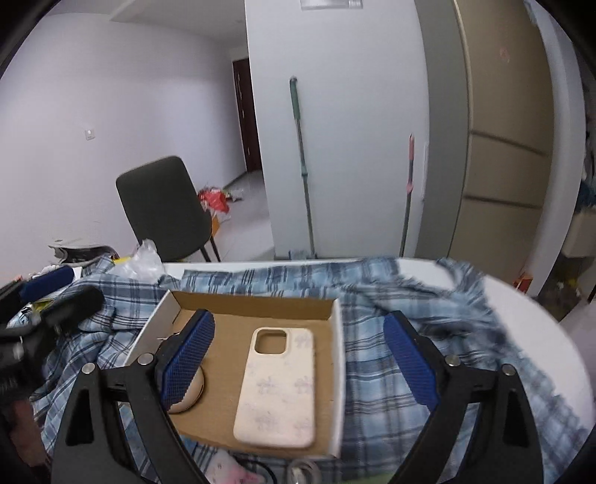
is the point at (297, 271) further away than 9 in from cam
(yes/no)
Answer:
yes
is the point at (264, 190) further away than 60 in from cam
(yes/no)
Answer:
yes
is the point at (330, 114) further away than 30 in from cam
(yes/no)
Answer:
yes
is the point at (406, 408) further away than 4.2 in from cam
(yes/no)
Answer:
yes
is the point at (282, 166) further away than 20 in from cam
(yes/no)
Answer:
yes
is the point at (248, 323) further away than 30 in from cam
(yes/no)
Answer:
no
